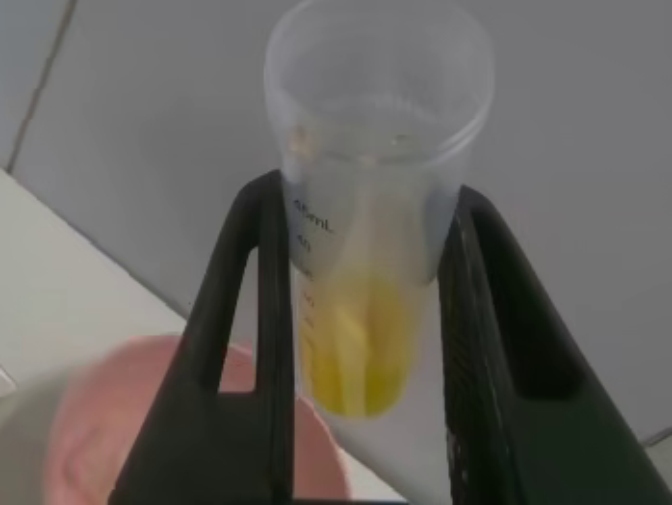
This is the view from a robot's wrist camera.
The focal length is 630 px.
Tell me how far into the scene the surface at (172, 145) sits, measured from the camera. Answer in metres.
Maybe 0.354m.
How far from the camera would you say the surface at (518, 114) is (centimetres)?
The surface at (518, 114) sits about 28.9cm away.
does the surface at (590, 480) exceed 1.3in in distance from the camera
yes
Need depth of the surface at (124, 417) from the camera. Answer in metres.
The depth is 0.317m.
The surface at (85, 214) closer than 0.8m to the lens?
yes
